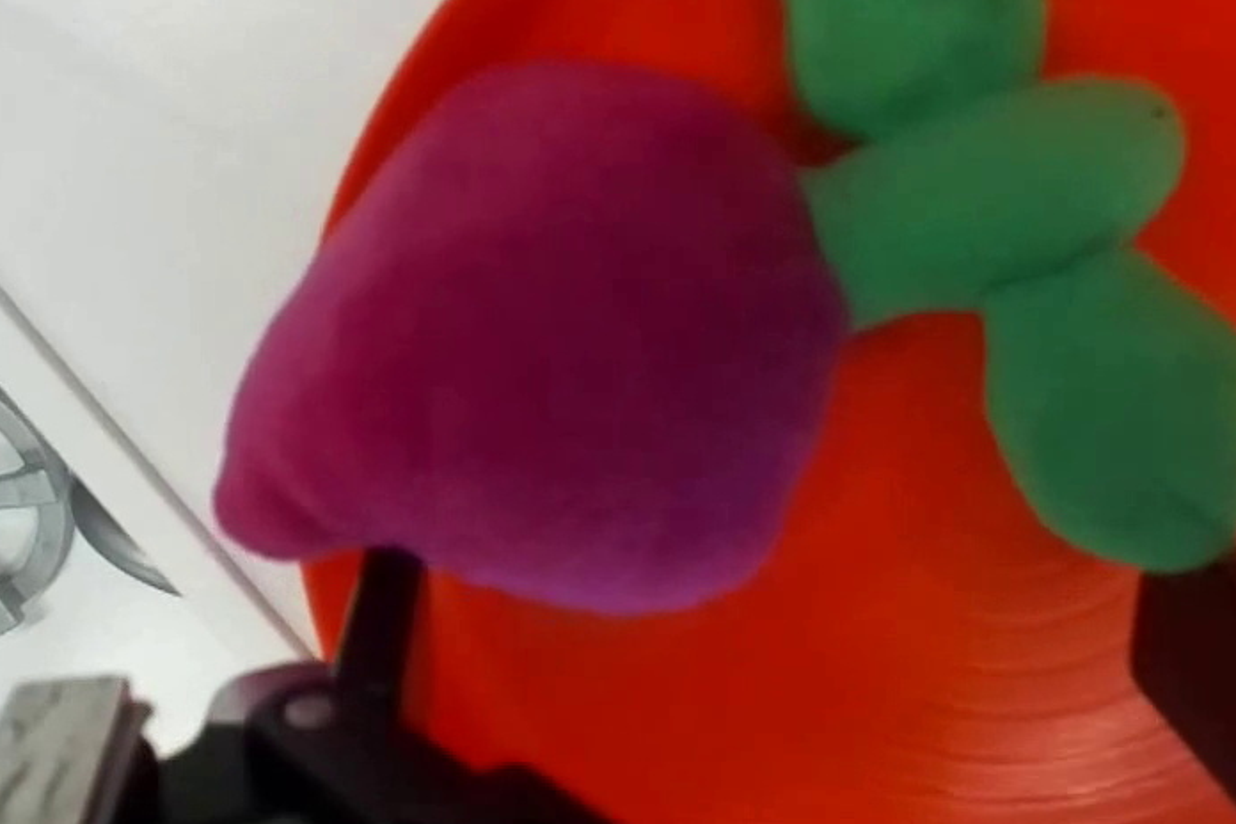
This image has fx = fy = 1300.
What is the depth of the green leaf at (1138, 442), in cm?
14.6
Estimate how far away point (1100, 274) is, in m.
0.142
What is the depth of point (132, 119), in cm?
17.7
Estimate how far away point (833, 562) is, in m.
0.179
